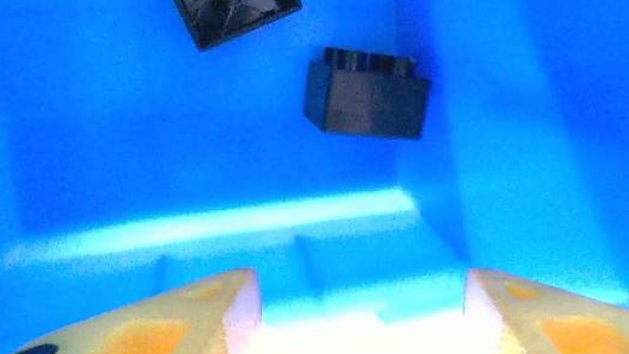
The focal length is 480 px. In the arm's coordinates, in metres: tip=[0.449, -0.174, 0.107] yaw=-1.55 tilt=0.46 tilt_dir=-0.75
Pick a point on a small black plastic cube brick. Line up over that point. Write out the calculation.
Small black plastic cube brick: at (366, 94)
Where the gripper would land: (285, 188)
Error right in the image: about 0.021 m
Error up in the image: about 0.035 m
Image right, in the arm's axes = (cos(yaw), sin(yaw)) = (cos(-1.55), sin(-1.55)) = (0.021, -1.000)
Image up, in the arm's axes = (-sin(yaw), cos(yaw)) = (1.000, 0.021)
Move = error right * image right + error up * image up = 0.021 * (0.021, -1.000) + 0.035 * (1.000, 0.021) = (0.035, -0.020) m
New position = tip + move = (0.449, -0.174) + (0.035, -0.020) = (0.484, -0.194) m
Distance to move = sqrt(0.035^2 + (-0.020)^2) = 0.040 m
Lined up to begin with (within 0.02 m)? 0.040 >= 0.02, so no
